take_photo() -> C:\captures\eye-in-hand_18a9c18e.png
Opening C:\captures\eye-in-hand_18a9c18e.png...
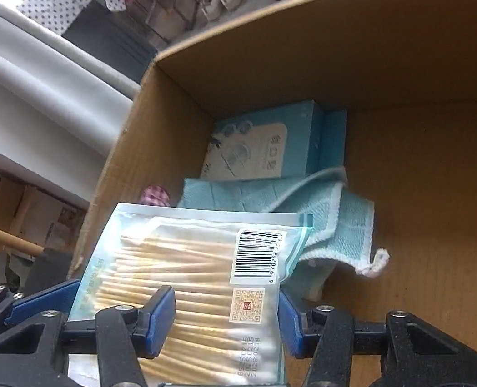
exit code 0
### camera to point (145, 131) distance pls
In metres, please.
0.257 metres.

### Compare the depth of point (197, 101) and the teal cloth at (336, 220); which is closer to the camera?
The teal cloth at (336, 220).

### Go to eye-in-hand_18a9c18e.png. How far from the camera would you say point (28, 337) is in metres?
0.066 metres.

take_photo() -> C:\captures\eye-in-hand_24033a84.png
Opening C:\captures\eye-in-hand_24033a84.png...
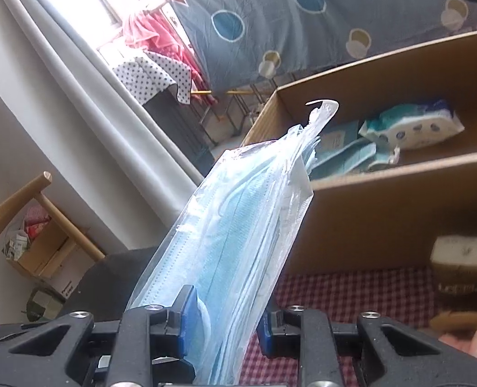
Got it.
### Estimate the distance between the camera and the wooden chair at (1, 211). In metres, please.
0.676 metres.

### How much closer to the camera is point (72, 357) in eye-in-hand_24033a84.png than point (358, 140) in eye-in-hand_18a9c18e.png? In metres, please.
0.178 metres.

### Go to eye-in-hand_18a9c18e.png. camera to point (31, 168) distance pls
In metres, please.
0.973 metres.

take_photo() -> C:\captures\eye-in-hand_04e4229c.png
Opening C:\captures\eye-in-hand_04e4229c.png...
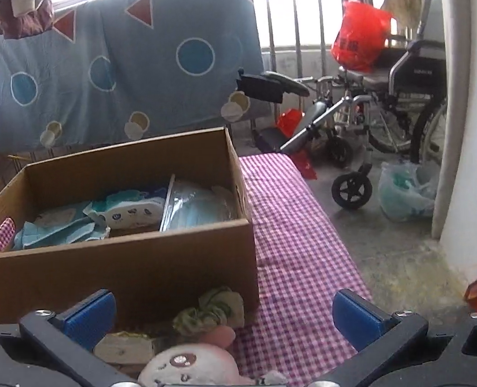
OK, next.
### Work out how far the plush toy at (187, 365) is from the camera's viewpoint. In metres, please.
0.219 metres.

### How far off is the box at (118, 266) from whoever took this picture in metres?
0.294 metres.

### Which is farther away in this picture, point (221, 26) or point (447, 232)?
Point (221, 26).

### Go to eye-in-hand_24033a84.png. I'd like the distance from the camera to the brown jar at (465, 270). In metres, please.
0.202 metres.

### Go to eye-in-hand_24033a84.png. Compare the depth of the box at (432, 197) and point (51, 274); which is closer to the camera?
The box at (432, 197).

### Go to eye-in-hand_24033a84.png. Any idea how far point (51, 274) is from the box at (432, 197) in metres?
1.293 metres.

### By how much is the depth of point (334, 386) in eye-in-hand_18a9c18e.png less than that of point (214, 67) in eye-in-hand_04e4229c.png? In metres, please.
1.654 metres.

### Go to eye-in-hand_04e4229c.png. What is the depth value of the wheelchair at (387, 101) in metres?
1.089 metres.

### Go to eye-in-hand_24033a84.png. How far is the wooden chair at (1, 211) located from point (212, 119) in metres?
1.686 metres.

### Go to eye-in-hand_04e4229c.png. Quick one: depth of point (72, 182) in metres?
0.528 metres.

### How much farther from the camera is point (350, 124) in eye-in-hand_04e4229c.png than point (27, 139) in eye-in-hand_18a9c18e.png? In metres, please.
0.208 metres.

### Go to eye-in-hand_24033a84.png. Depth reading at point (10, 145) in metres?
1.136 metres.

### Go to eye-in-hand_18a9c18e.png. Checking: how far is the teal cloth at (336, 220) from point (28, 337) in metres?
0.170 metres.

